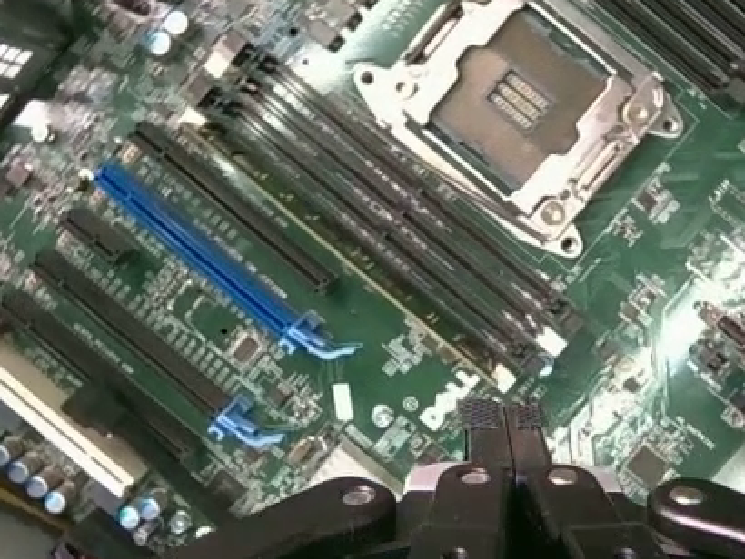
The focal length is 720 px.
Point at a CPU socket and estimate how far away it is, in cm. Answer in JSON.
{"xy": [515, 97], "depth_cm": 25.9}
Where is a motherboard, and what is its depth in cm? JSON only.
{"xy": [406, 135], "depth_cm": 26.1}
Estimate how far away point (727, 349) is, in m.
0.26
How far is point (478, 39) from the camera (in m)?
0.26
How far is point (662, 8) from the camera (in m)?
0.25
